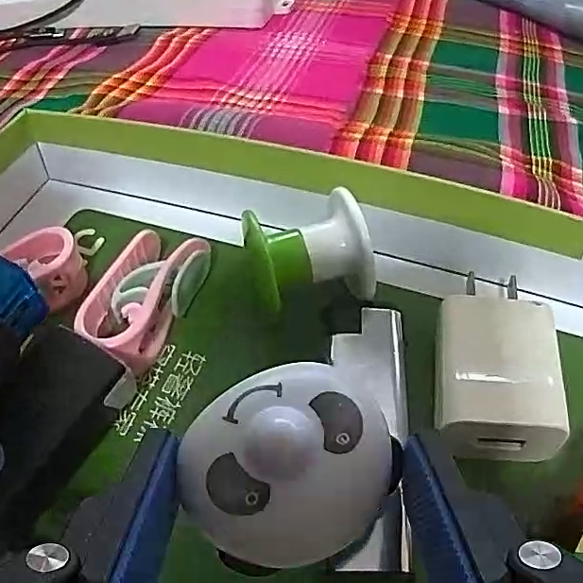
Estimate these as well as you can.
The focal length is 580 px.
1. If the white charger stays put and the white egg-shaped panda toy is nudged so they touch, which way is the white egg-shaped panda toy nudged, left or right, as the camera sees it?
Right.
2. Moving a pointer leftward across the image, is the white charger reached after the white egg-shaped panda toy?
No.
